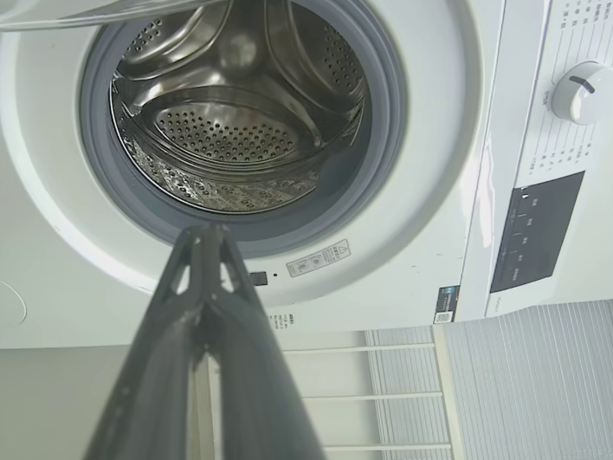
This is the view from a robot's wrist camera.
need distance the point at x=83, y=112 to the point at x=498, y=146
[inches] Roughly is fine. Use a full sentence. As the crow flies, the point at x=83, y=112 to the point at x=498, y=146 is 17 inches.
Of the point at x=194, y=75 and the point at x=521, y=274, which lies nearer to the camera? Use a full sentence. In the depth comparison of the point at x=194, y=75 and the point at x=521, y=274, the closer one is the point at x=521, y=274.
the depth at the point at x=162, y=197 in inches? Roughly is fine. Use a full sentence. The distance from the camera to the point at x=162, y=197 is 21 inches.
Give me the depth of the point at x=83, y=112. [inches] Roughly is fine. Use a full sentence. The image puts the point at x=83, y=112 at a depth of 16 inches.
For this image, determine the depth of the point at x=371, y=199. [inches] Roughly is fine. Use a full sentence. The point at x=371, y=199 lies at roughly 21 inches from the camera.
